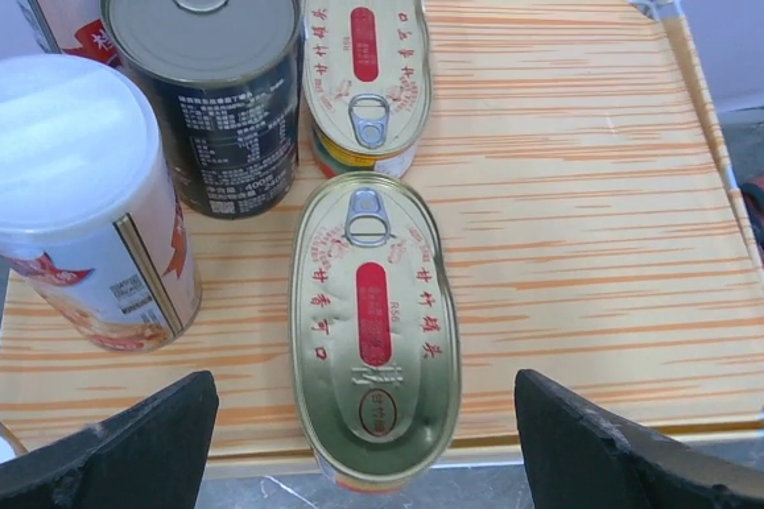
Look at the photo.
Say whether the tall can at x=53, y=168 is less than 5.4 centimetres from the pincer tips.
No
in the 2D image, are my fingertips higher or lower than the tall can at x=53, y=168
Lower
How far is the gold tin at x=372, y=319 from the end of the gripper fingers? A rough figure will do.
8 centimetres
